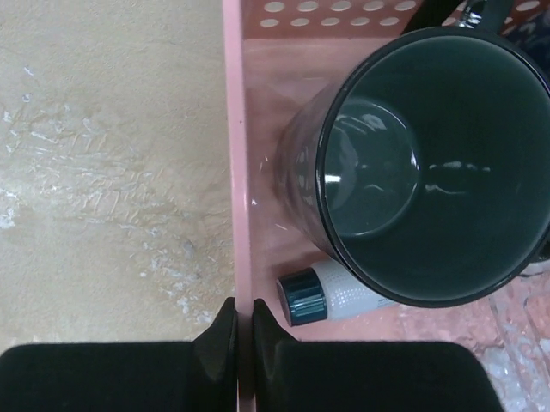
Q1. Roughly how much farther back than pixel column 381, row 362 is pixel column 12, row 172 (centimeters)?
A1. 15.0cm

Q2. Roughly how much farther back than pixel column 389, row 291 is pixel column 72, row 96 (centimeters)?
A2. 5.5cm

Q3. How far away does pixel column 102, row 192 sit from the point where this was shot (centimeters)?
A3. 19.2cm

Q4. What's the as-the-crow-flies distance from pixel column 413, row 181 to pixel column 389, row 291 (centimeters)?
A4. 8.7cm

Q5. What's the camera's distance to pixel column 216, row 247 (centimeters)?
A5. 20.4cm

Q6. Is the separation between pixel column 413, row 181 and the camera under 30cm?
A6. Yep

